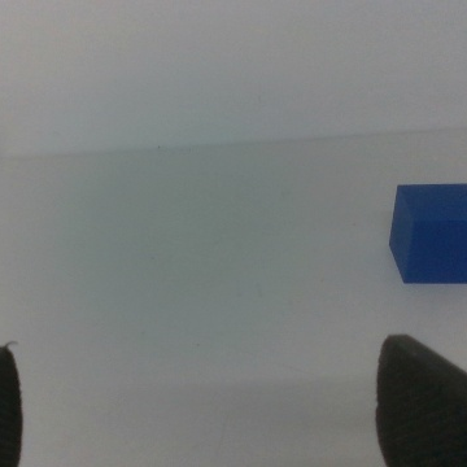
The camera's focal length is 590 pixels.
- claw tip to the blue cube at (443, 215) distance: 0.315 metres
